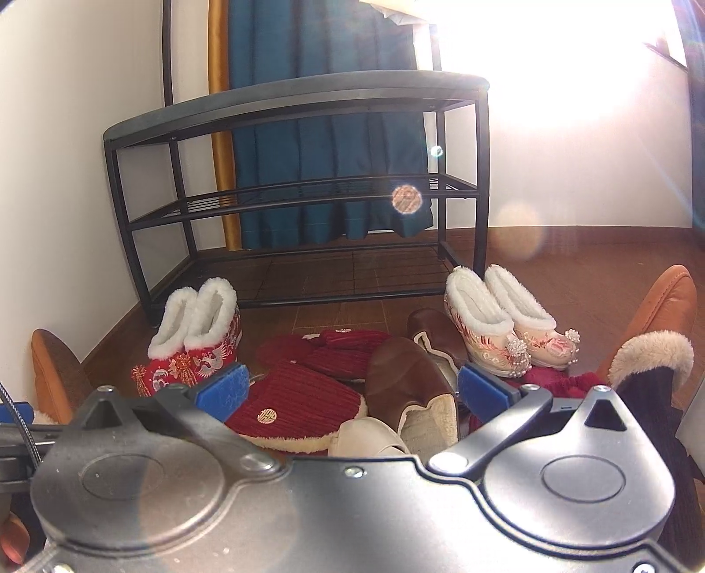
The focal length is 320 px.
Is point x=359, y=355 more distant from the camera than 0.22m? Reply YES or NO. YES
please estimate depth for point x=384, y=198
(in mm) ~589mm
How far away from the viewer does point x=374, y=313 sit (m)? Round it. ~0.71m
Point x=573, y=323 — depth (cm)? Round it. ~60cm
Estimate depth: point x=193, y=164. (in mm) ~858mm
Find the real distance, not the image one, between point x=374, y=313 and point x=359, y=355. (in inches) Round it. ~8in
